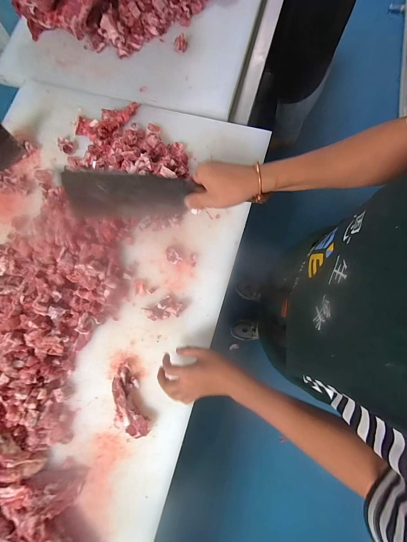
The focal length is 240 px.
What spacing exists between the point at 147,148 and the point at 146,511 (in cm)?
82.4

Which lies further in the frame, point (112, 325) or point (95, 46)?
point (95, 46)

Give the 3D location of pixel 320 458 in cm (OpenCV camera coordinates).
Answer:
(16.3, 26.0, 33.6)

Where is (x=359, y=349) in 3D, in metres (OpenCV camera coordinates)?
(0.138, 0.070, 0.215)

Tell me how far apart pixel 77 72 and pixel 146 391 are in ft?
3.018

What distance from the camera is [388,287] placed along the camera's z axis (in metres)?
0.201

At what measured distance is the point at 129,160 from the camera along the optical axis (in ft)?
1.999

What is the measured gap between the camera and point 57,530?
46.2cm

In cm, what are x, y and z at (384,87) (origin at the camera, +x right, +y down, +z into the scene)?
(127.8, -130.1, 171.7)

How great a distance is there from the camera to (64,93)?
71.9 cm

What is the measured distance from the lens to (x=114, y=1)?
2.328 feet

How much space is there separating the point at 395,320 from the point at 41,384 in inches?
25.14

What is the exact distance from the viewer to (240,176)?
1.257ft

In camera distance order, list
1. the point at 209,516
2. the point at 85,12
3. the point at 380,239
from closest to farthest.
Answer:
1. the point at 380,239
2. the point at 85,12
3. the point at 209,516

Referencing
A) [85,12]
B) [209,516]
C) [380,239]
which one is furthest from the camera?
[209,516]

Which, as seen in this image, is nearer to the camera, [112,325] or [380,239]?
[380,239]

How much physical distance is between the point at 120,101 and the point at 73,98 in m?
0.139

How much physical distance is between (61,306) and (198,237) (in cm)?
35.6

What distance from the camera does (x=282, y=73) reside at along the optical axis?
1162 millimetres

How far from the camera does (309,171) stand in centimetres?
37.4

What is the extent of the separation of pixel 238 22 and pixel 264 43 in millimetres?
124

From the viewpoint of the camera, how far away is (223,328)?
1297mm
